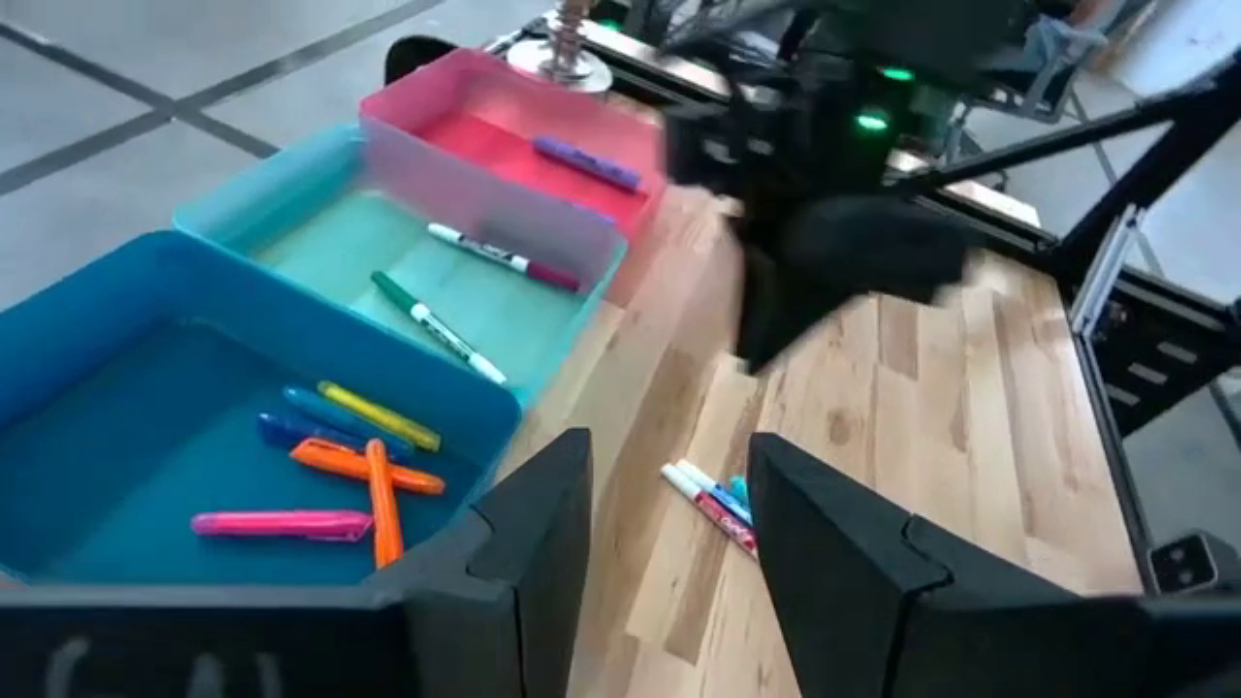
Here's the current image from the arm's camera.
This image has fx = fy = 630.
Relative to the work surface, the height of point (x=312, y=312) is 5.6 cm.
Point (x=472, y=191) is 4.3 cm above the work surface.
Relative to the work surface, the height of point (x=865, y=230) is 24.2 cm.
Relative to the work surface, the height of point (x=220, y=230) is 3.4 cm.
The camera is 35.5 cm above the work surface.
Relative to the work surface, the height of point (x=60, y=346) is 3.1 cm.
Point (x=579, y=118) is 3.9 cm above the work surface.
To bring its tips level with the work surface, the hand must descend 26.7 cm.
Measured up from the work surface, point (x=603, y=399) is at 0.0 cm.
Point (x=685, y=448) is 0.0 cm above the work surface.
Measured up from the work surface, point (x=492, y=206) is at 3.8 cm.
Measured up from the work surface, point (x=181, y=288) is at 2.6 cm.
